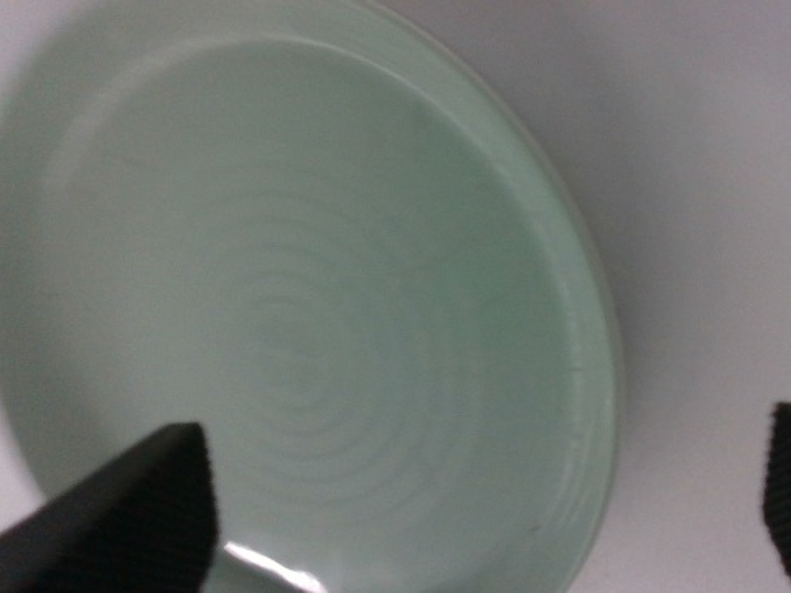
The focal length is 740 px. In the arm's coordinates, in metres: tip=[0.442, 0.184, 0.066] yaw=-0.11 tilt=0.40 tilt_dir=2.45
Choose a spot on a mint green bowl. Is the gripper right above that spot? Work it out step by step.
Mint green bowl: at (287, 261)
Where the gripper would land: (586, 387)
Gap right in the image ~ -0.087 m
Gap up in the image ~ 0.031 m
Image right, in the arm's axes = (cos(yaw), sin(yaw)) = (cos(-0.11), sin(-0.11)) = (0.994, -0.110)
Image up, in the arm's axes = (-sin(yaw), cos(yaw)) = (0.110, 0.994)
Move = gap right * image right + gap up * image up = -0.087 * (0.994, -0.110) + 0.031 * (0.110, 0.994) = (-0.083, 0.040) m
Target = tip + move = (0.442, 0.184) + (-0.083, 0.040) = (0.359, 0.224) m
Distance to move = sqrt((-0.083)**2 + 0.040**2) = 0.092 m
Lined up (within 0.02 m)? 0.092 >= 0.02, so no
